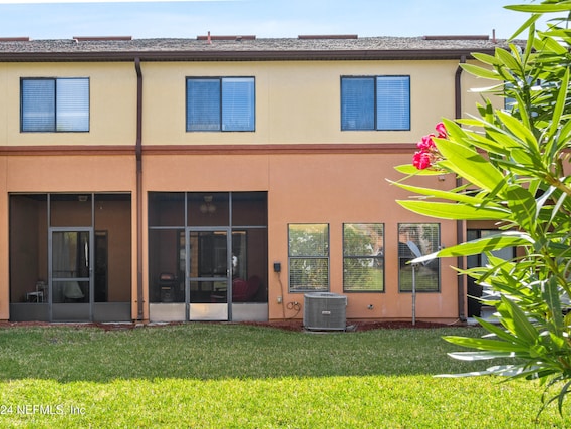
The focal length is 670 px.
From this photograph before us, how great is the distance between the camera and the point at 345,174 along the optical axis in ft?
50.1

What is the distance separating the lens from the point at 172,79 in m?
15.5

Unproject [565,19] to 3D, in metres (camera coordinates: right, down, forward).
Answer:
(0.93, -0.65, 2.20)

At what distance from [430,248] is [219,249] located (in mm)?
4903

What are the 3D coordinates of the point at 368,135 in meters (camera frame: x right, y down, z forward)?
(1.91, -1.82, 15.27)

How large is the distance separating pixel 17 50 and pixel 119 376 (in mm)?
10128

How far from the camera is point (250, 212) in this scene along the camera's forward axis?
15.7 m

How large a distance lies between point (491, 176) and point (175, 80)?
14.3 m

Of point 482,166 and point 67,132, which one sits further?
point 67,132

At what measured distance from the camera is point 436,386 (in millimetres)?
8209

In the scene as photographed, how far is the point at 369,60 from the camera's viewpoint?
15325 millimetres

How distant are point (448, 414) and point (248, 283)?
9.11 m

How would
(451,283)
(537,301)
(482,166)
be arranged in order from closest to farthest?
(482,166), (537,301), (451,283)

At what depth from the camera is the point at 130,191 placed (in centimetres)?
1541

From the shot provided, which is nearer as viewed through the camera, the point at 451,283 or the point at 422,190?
the point at 422,190

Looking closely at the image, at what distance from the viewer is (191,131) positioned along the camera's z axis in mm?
15427

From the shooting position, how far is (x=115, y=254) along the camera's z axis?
55.4ft

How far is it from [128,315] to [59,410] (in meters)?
8.67

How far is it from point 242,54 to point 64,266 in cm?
655

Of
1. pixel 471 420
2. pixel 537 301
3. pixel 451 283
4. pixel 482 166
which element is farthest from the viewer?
pixel 451 283

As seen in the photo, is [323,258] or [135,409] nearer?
[135,409]

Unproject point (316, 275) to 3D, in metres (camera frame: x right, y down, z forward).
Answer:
(0.71, 1.40, 15.23)

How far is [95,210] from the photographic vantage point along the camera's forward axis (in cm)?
1656
